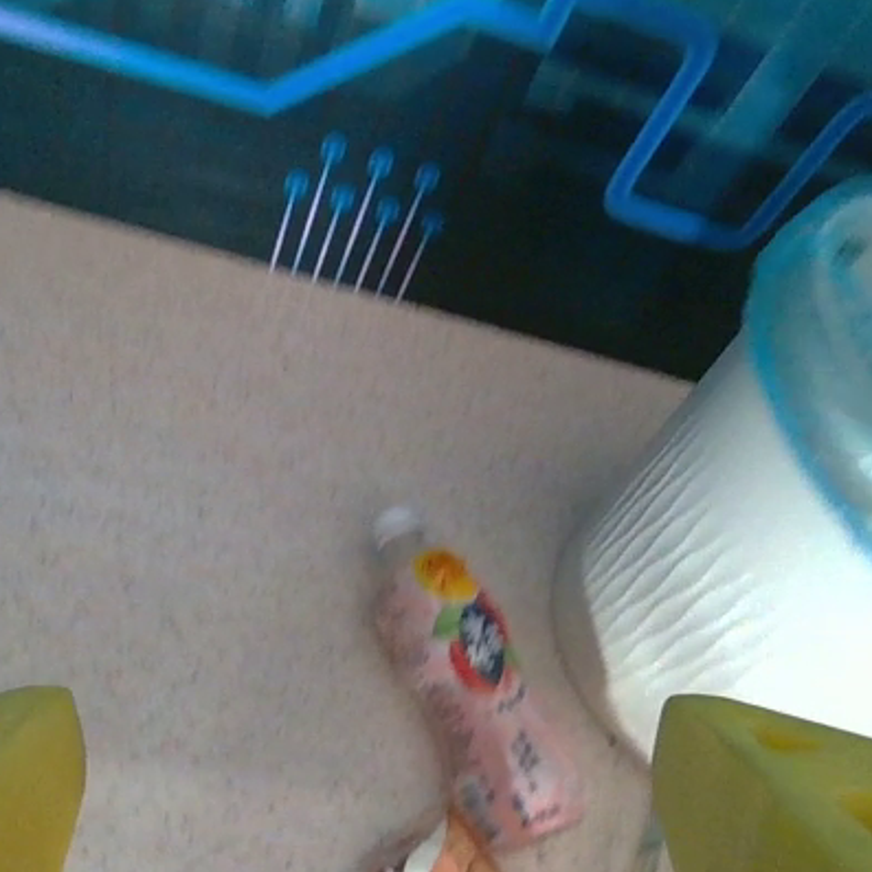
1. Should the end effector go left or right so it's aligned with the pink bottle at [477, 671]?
Right.
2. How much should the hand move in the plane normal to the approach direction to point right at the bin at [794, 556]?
19.1 cm to the right / 15.3 cm down.
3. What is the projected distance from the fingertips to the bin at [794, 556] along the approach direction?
About 24.7 cm.
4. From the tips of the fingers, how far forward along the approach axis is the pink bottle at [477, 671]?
About 30.4 cm.
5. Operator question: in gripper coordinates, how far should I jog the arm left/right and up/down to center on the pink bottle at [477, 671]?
6.4 cm to the right / 27.5 cm down.
